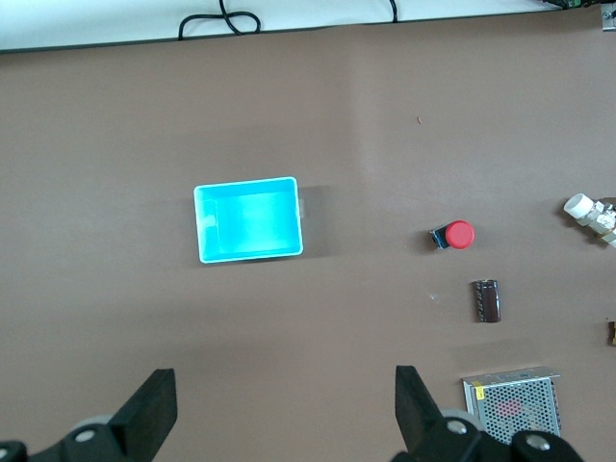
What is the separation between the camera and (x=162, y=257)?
0.587 meters

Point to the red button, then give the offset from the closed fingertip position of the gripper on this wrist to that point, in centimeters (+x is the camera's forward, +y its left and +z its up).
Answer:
(458, 235), offset (33.6, -20.9, 6.2)

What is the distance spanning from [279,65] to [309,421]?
0.558m

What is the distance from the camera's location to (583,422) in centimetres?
56.7

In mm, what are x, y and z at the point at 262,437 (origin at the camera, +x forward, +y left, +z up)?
(580, 76, -317)

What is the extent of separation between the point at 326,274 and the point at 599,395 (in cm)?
45.5

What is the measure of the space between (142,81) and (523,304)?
69.2 centimetres

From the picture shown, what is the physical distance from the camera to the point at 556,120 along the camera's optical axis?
0.572 m

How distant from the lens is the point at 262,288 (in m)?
0.583

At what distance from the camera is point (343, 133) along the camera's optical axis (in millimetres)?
581

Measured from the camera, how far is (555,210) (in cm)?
57.1

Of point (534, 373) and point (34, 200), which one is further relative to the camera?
point (34, 200)

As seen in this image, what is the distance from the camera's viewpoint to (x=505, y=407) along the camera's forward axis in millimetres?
548

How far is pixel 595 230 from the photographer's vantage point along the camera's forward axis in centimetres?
55.9

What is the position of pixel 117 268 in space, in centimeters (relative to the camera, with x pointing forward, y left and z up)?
(58.9, 30.7, -5.2)

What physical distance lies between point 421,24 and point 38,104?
0.623m

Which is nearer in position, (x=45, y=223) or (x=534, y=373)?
(x=534, y=373)
